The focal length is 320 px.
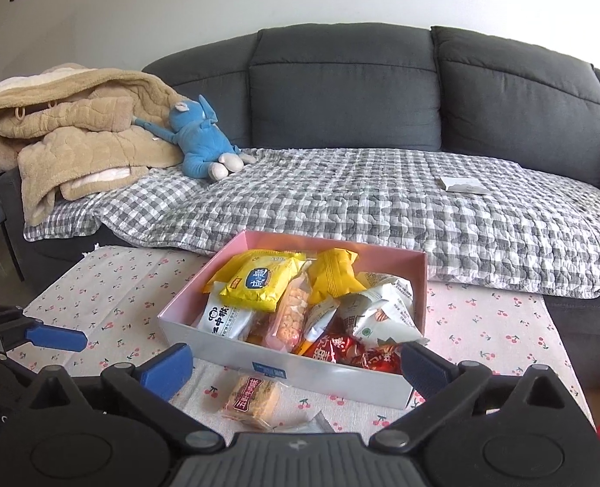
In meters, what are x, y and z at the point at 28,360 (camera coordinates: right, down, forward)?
(-0.365, 0.147, 0.294)

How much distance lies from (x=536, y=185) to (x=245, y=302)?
0.676m

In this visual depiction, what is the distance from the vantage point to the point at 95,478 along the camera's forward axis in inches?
1.37

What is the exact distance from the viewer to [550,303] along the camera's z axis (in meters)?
0.345

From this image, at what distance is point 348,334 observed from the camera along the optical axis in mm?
274

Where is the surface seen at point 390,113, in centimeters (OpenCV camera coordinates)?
(24.9, -36.2, 81.6)

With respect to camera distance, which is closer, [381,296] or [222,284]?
[381,296]

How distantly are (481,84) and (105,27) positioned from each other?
1690 millimetres

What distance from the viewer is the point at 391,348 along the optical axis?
10.09 inches

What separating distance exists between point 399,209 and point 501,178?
13.64 inches

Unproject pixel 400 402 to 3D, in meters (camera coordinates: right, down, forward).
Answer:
(0.085, 0.130, 0.236)

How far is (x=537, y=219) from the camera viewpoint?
1.300 ft

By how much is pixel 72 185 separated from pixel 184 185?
0.307 metres

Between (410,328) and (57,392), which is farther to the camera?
(410,328)

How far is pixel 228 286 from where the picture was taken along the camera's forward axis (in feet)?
1.005

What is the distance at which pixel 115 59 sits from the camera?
1206 mm

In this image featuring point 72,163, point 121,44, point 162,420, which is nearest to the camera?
point 162,420

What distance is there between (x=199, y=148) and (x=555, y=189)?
2.922 ft

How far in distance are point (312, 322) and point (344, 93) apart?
759mm

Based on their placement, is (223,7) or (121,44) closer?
(223,7)

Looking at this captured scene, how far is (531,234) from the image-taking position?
377 mm

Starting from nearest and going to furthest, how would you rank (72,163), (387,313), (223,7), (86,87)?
(387,313), (72,163), (86,87), (223,7)

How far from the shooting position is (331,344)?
264 millimetres
